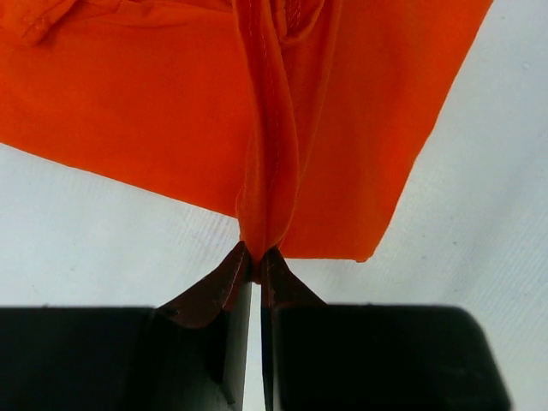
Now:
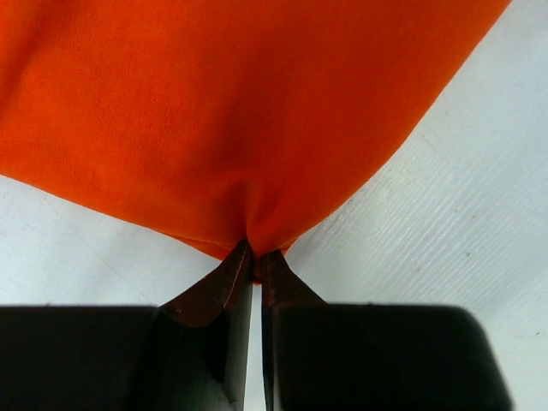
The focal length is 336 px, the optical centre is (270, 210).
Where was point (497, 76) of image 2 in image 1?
[443, 137]
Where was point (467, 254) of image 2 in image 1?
[457, 243]
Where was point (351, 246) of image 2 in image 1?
[379, 246]
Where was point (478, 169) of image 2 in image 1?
[447, 189]
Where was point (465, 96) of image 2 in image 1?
[427, 150]
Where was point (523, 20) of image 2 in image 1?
[448, 108]
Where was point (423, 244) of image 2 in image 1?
[425, 239]
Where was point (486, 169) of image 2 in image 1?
[453, 188]
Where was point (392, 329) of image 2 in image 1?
on the gripper
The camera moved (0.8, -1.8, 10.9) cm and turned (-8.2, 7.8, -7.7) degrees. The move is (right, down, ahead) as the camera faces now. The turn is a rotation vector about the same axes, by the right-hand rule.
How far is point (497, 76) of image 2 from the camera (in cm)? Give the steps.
Match in image 1: (443, 137)
Lens distortion: small
With the camera's turn undone = (443, 137) rotated by (8.2, -7.8, 7.7) degrees = (405, 112)
Shift in x = 405 - 497 = -92 px
Pixels from centre = 405 - 270 = 135 px
Depth = (focal length · move right - pixels from centre · move ahead) / shift = (336 · 0.8 - 135 · 10.9) / (-92) = (268.8 - 1471.5) / (-92) = -1202.7 / (-92) = 13.1 cm
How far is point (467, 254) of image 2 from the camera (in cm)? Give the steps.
Match in image 1: (457, 243)
Lens distortion: small
With the camera's turn undone = (457, 243) rotated by (8.2, -7.8, 7.7) degrees = (397, 214)
Shift in x = 397 - 467 = -70 px
Pixels from centre = 397 - 270 = 127 px
Depth = (focal length · move right - pixels from centre · move ahead) / shift = (336 · 0.8 - 127 · 10.9) / (-70) = (268.8 - 1384.3) / (-70) = -1115.5 / (-70) = 15.9 cm
